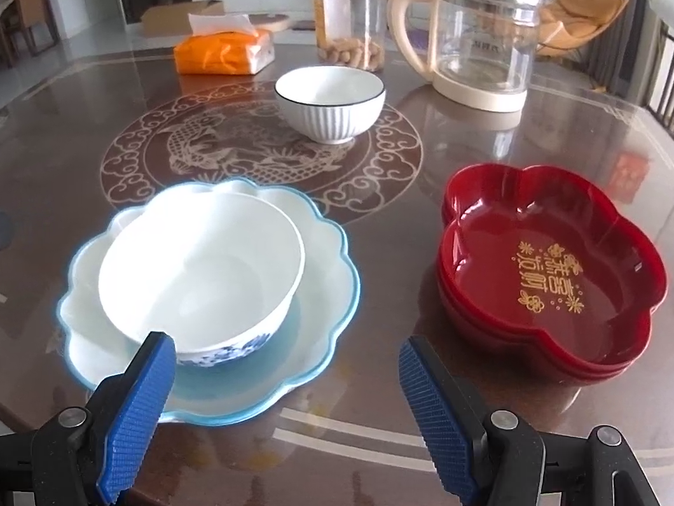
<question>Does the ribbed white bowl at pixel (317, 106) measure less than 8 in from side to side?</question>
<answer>Yes.</answer>
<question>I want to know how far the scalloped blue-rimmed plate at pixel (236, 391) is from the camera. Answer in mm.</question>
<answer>207</answer>
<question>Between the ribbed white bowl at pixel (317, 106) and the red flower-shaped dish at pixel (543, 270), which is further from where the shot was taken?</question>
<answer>ribbed white bowl</answer>
